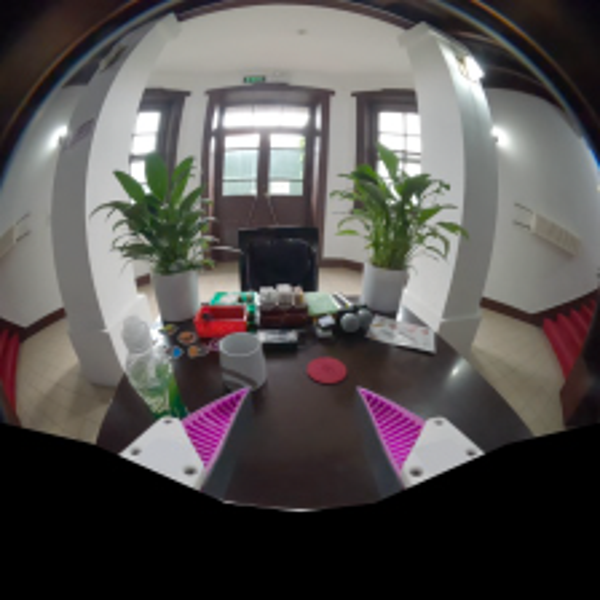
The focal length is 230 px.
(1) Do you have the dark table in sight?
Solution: yes
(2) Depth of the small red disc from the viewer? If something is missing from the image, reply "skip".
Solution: About 19.8 inches from the camera.
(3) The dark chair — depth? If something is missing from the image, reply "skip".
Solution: 44.5 inches or so.
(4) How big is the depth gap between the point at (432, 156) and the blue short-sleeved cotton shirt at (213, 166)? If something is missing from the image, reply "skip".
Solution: skip
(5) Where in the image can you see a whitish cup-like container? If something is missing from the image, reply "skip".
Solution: (245, 357)
